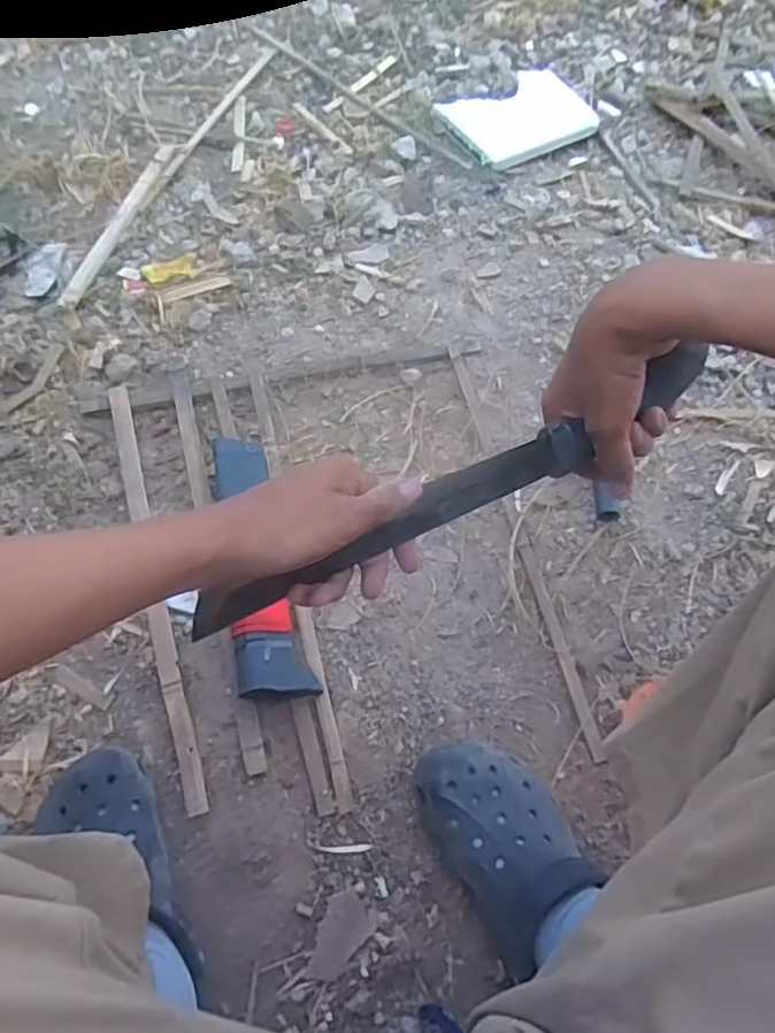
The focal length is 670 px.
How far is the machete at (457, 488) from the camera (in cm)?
44.5
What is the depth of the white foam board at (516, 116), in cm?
107.7
